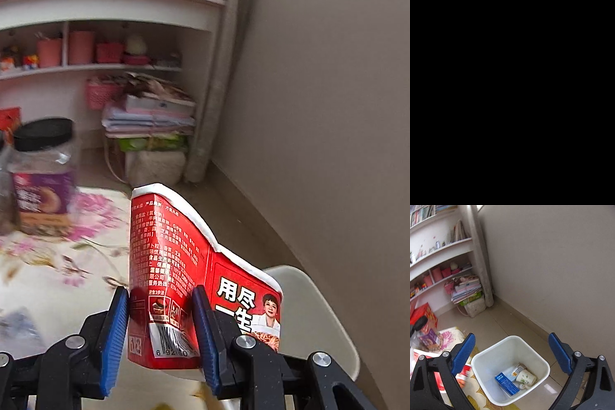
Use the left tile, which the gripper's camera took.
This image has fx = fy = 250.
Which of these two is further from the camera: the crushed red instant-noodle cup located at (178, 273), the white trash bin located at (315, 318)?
the white trash bin

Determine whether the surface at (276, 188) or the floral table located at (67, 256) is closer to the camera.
the floral table located at (67, 256)

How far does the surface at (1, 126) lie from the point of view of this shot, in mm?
641 mm

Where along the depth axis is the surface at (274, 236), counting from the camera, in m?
0.788 m

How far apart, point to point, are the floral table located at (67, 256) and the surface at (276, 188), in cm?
63.6 cm

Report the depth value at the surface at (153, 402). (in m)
0.196 m

